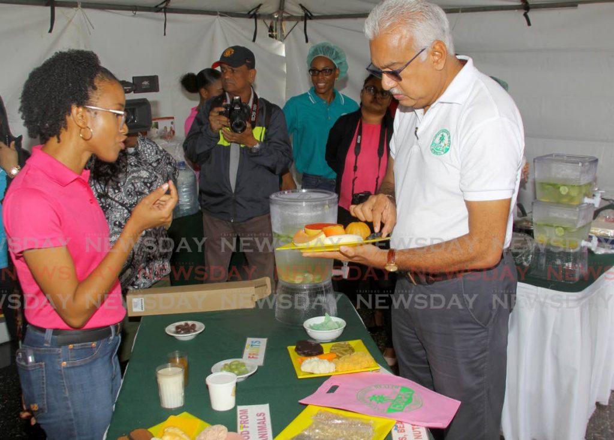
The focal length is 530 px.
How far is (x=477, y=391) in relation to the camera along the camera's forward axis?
1924mm

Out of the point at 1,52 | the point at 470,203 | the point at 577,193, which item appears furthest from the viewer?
the point at 1,52

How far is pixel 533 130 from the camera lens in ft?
12.9

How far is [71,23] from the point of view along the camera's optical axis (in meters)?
3.73

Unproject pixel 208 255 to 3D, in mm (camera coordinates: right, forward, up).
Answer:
(-699, 3803, -252)

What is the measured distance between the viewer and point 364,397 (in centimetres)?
164

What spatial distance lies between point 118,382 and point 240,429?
635mm

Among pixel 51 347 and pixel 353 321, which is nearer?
pixel 51 347

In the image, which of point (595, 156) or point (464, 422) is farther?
point (595, 156)

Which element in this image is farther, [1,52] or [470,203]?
[1,52]

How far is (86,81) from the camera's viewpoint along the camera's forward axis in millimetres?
1629

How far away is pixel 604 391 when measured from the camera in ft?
10.6

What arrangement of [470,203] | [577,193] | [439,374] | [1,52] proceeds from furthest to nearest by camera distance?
[1,52] → [577,193] → [439,374] → [470,203]

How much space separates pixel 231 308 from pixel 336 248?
0.85 metres

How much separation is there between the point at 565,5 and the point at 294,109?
81.0 inches

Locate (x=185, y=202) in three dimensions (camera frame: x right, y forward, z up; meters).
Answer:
(-1.01, 4.44, 0.14)

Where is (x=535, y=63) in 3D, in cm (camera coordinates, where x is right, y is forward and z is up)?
(162, 379, 111)

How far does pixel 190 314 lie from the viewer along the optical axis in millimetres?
2418

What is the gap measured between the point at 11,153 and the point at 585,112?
12.0 feet

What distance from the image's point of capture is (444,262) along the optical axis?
5.78 feet

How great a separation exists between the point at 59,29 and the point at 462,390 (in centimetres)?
343

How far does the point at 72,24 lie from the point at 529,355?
3.60 m

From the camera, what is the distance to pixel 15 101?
11.3 ft
